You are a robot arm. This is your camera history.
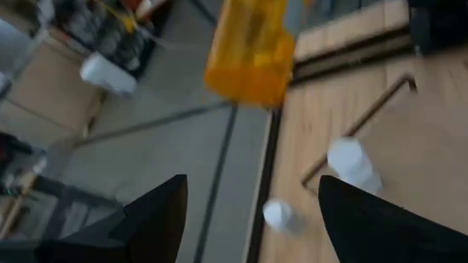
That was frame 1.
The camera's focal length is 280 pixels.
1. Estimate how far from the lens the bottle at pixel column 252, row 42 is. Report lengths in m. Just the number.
0.11
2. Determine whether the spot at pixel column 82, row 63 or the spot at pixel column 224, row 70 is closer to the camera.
spot at pixel column 224, row 70
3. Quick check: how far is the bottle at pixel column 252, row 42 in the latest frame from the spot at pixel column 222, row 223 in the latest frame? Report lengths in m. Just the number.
1.78
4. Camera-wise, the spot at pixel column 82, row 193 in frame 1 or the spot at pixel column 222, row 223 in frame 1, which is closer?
spot at pixel column 222, row 223 in frame 1
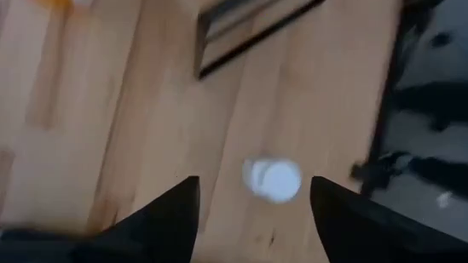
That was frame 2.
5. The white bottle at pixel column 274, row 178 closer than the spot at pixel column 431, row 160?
Yes
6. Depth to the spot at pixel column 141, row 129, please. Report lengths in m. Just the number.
0.33
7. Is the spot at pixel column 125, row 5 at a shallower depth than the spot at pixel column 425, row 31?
Yes
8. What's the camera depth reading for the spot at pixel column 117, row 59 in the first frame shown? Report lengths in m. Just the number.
4.06
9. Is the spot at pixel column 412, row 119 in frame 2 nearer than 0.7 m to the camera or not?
Yes
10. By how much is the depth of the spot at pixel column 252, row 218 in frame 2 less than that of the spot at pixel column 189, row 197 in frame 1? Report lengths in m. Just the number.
1.76
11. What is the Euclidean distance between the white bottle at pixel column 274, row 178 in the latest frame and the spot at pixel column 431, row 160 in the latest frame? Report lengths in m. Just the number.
0.28
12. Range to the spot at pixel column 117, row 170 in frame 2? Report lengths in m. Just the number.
0.33
